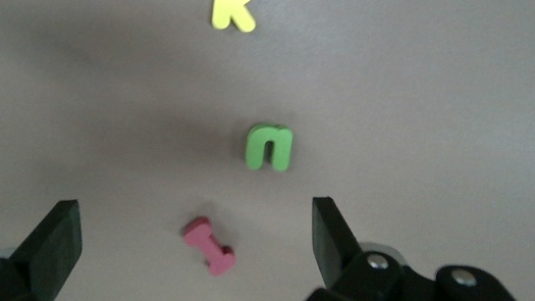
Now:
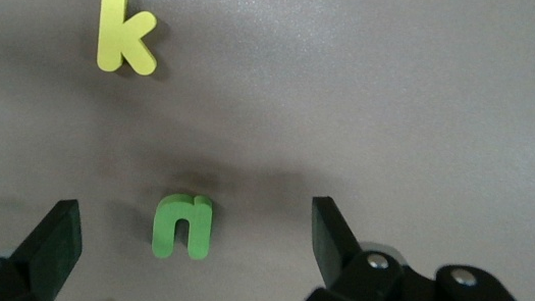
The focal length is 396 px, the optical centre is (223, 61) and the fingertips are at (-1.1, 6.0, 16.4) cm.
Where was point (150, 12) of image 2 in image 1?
out of view
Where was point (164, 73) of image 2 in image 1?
[260, 32]
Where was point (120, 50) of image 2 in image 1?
[230, 13]
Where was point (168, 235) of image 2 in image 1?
[259, 151]
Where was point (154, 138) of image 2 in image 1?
[249, 81]
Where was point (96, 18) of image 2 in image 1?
out of view
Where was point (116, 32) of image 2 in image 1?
out of view
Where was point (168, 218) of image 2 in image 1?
[260, 139]
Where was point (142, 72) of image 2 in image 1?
[244, 30]
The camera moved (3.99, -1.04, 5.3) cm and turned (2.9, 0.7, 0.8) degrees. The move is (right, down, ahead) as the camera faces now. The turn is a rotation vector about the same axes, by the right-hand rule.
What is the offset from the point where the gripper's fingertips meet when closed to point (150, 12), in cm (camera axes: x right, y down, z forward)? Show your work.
Match in image 1: out of view, so can't triangulate
Depth by eye ≈ 15.6 cm
Right of the camera = (x - centre x) * depth / focal length = (150 - 223) * 15.6 / 396 = -2.9 cm
Down from the camera = (y - centre y) * depth / focal length = (12 - 61) * 15.6 / 396 = -1.9 cm
Offset = (right, down, depth) - fingertips = (-2.9, -1.9, 15.6) - (-1.1, 6.0, 16.4) = (-1.8, -7.9, -0.8) cm
Between the fingers? no
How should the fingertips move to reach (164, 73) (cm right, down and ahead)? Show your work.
Match in image 1: (260, 32)
Lens distortion: small
Without the rotation = (260, 32) rotated by (-2.9, -0.7, -0.8) degrees = (255, 52)
Parallax in x = 255 - 164 = 91 px
Pixels from centre = 255 - 223 = 32 px
Depth = (focal length * move right - pixels from centre * move ahead) / parallax = (396 * 3.99 - 32 * 5.3) / 91 = (1580.04 - 169.6) / 91 = 1410.44 / 91 = 15.5 cm
Right of the camera = (x - centre x) * depth / focal length = (164 - 223) * 15.5 / 396 = -2.3 cm
Down from the camera = (y - centre y) * depth / focal length = (73 - 61) * 15.5 / 396 = 0.5 cm
Offset = (right, down, depth) - fingertips = (-2.3, 0.5, 15.5) - (-1.1, 6.0, 16.4) = (-1.2, -5.5, -0.9) cm
Between the fingers? no
